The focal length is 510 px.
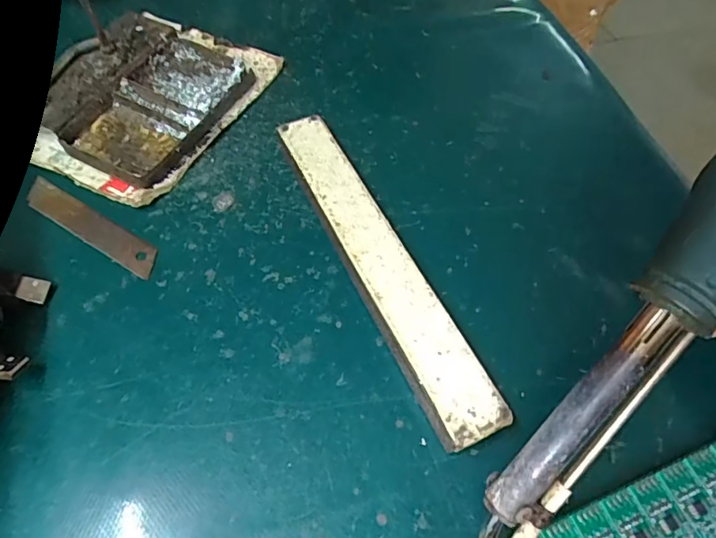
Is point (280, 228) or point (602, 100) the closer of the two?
point (280, 228)

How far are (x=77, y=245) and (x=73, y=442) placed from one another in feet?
0.346

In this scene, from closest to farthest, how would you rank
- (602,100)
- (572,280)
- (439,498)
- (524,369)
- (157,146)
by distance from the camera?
(439,498), (524,369), (572,280), (157,146), (602,100)

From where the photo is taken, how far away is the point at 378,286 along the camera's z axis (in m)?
0.239

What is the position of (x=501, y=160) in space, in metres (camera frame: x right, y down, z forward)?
(0.086, -0.065, 0.306)

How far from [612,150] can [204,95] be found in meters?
0.251

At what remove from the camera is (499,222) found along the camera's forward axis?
0.282m

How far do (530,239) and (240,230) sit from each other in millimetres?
157

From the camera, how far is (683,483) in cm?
20.1

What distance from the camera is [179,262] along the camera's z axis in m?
0.267

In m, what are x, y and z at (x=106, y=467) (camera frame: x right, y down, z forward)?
(-0.104, 0.082, 0.211)

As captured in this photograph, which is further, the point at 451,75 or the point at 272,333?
the point at 451,75

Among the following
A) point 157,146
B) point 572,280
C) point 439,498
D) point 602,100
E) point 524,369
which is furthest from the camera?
point 602,100

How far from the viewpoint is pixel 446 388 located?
212 millimetres

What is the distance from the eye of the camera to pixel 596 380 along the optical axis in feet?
0.531

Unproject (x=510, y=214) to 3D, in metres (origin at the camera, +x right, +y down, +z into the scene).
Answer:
(0.085, -0.030, 0.285)

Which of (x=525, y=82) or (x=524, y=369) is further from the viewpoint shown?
(x=525, y=82)

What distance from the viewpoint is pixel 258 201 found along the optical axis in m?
0.290

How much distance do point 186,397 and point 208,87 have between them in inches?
7.73

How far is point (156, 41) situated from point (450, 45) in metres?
0.202

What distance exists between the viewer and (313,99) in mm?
336

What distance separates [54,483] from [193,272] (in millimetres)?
108

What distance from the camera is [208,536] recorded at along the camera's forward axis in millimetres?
198
